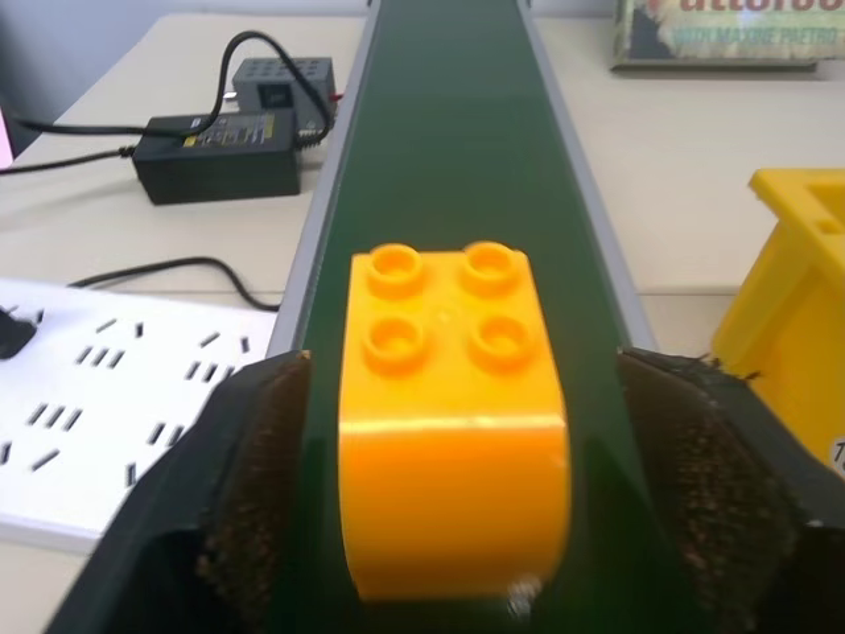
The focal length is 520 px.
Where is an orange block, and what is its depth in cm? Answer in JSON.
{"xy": [453, 414], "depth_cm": 7.7}
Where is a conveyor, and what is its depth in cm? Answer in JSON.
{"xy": [449, 119], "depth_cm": 20.7}
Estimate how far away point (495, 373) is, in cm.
8.2
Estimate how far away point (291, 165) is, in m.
0.290
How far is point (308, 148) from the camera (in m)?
0.338
